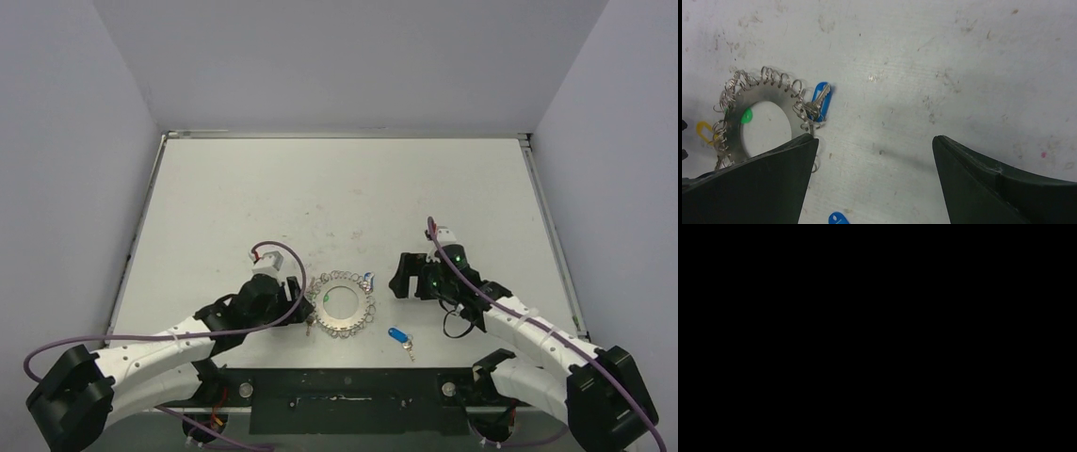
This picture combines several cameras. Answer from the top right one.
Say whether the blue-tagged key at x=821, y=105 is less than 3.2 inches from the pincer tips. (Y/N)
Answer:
N
